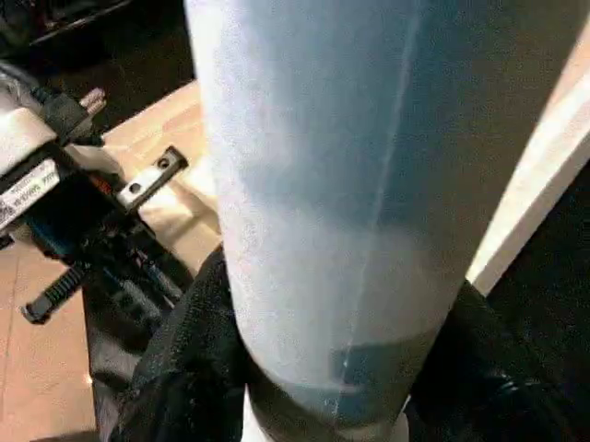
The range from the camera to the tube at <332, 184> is 44 mm.
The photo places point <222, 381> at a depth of 69 mm.
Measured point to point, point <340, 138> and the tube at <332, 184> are 6 mm apart.
